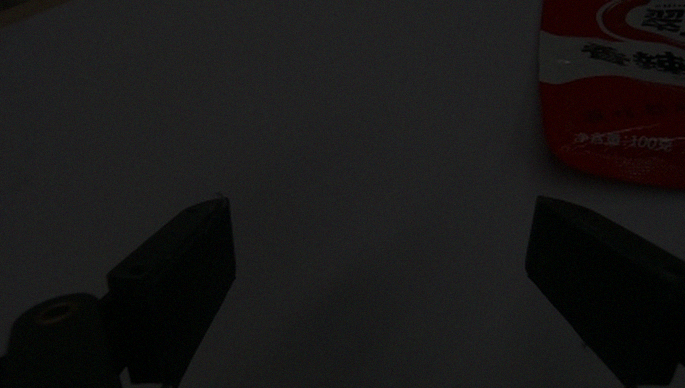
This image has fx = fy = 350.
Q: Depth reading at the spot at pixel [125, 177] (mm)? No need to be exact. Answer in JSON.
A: {"result_mm": 186}
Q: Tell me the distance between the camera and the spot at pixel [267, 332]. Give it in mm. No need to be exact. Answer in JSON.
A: {"result_mm": 137}
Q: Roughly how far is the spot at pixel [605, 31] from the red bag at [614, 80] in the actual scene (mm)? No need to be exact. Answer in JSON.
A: {"result_mm": 72}
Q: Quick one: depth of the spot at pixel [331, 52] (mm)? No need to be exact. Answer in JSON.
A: {"result_mm": 233}
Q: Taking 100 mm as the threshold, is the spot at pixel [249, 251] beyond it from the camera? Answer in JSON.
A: {"result": true}
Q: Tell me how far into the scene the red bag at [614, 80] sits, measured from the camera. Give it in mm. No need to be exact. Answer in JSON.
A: {"result_mm": 176}
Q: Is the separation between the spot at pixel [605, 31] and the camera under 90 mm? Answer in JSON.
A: {"result": false}
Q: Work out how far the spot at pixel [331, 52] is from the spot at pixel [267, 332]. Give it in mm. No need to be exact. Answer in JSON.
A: {"result_mm": 178}
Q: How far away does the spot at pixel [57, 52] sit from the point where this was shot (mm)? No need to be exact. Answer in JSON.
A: {"result_mm": 255}
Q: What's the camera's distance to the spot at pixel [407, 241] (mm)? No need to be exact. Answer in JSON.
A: {"result_mm": 154}
